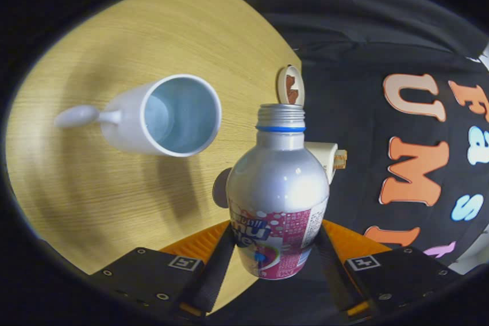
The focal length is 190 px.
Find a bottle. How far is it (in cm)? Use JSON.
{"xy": [277, 179], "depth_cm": 9.7}
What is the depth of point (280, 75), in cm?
51.9
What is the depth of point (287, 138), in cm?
10.3
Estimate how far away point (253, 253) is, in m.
0.114
